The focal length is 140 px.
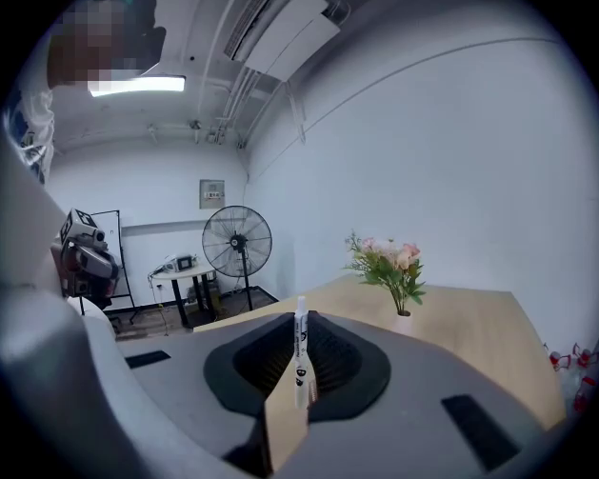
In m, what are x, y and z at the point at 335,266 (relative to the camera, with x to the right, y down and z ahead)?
(0.290, 0.214, 1.124)

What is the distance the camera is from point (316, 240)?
4.170 ft

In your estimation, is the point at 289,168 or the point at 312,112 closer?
the point at 312,112

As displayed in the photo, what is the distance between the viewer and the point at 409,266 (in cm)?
25.4

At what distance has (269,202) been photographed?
1.908 m

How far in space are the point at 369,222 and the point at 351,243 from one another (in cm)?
66.0

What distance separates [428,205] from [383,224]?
276 mm

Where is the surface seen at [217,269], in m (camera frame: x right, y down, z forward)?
(-0.862, 0.309, 1.389)

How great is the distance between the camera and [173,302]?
188.6 cm

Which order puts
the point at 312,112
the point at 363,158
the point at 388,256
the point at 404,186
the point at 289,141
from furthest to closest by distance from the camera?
the point at 289,141 → the point at 312,112 → the point at 363,158 → the point at 404,186 → the point at 388,256

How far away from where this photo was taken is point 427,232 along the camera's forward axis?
0.600 meters

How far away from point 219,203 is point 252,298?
5.738 feet

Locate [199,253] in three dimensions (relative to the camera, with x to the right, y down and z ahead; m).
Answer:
(-1.713, 0.240, 2.189)

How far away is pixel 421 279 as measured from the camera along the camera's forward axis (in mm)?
632

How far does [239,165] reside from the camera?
2478mm

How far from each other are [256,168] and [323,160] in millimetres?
1509

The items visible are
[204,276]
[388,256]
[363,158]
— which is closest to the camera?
[388,256]

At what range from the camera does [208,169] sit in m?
2.162

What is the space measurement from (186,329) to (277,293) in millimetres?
1322

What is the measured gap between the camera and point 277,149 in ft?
5.463

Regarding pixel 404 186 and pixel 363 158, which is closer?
pixel 404 186

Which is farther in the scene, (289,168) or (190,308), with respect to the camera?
(190,308)

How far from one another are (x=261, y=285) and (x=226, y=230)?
4.627ft
